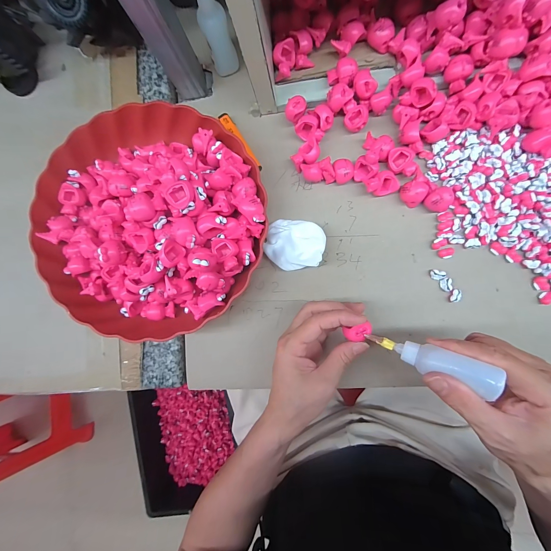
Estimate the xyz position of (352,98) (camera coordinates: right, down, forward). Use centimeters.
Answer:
(8.2, -18.9, 28.7)

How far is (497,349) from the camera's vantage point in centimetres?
18.8

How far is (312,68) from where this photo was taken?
301 mm

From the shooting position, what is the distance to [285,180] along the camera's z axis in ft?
1.038

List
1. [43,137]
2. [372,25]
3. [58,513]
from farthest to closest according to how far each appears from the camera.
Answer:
[58,513] → [43,137] → [372,25]

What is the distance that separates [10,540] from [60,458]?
0.446 metres

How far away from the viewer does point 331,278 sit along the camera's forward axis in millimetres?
303

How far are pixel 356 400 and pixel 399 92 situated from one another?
46.9 cm

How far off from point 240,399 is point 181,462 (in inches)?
30.43

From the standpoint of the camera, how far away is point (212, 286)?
0.268 meters

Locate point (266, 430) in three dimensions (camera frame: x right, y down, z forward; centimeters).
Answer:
(-0.9, 14.6, 25.2)

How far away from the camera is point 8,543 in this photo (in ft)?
3.845

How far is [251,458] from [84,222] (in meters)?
0.310

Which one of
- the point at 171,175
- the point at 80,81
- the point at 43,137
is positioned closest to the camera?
the point at 171,175

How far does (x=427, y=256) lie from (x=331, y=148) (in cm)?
16.0

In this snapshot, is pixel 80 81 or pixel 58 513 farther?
pixel 58 513

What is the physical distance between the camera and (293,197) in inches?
12.39

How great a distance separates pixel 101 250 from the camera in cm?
26.0

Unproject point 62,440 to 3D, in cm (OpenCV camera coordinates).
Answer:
(-78.0, 60.3, 98.1)

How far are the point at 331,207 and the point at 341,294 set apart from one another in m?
0.101

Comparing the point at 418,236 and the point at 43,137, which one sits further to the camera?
the point at 43,137

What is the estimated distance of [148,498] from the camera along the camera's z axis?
87.4 cm

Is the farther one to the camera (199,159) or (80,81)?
(80,81)
